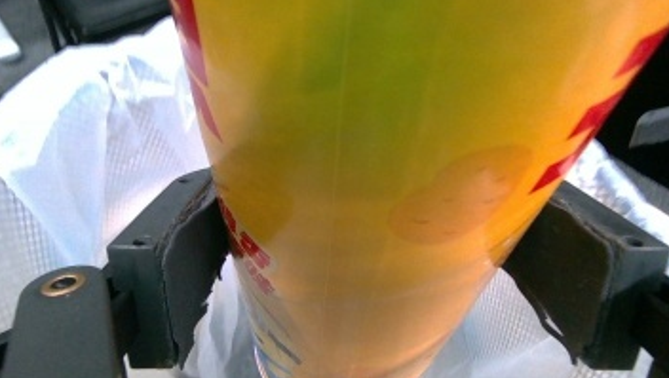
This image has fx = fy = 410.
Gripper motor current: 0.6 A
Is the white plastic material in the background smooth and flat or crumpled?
It looks crumpled, with loose folds.

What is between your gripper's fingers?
A shiny yellow-orange item with red markings is between the fingers.

Could you check which is nearer to the camera, the spot at pixel (71, 175) or the surface at (284, 323)?
surface at (284, 323)

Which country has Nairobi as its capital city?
Nairobi is the capital of Kenya.

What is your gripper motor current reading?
0.6 A

The surface at (284, 295) or the surface at (12, 29), which one's closer?
surface at (284, 295)

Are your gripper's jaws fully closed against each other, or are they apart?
The jaws are apart, with an object between them.

The surface at (306, 314) is how far from the camera? In inches, please. Digits only.
3.2

What distance separates the surface at (168, 137) from the camera? In inches, please. Digits only.
7.2

